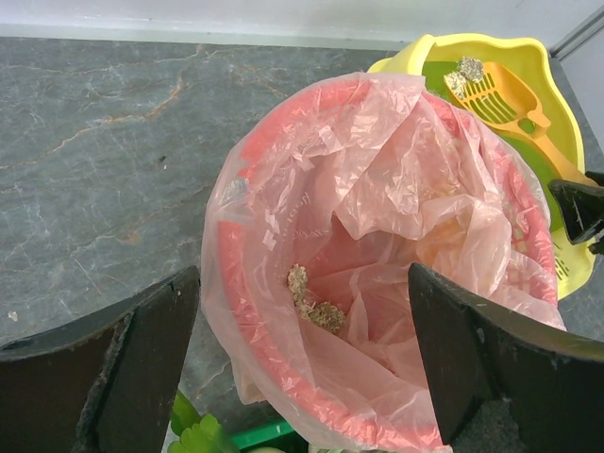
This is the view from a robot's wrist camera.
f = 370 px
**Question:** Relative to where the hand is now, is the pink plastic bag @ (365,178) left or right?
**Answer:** Right

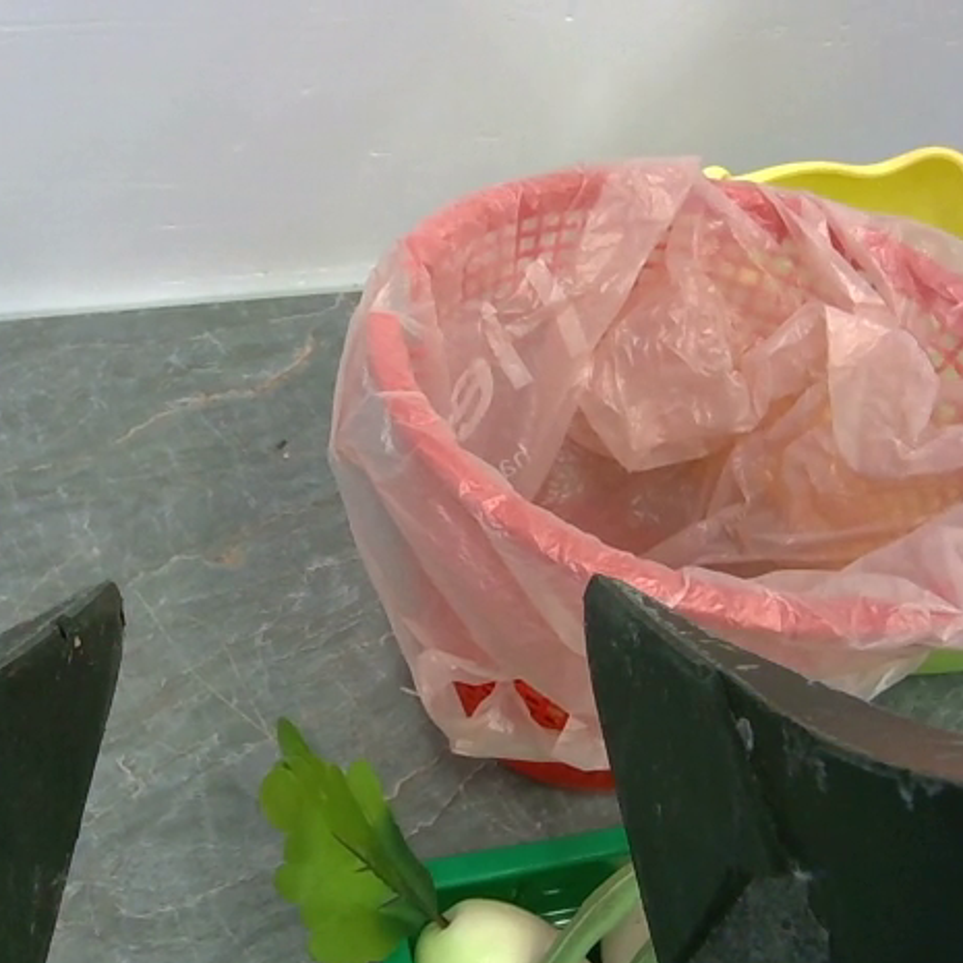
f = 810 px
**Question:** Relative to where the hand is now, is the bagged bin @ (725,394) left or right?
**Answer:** Right

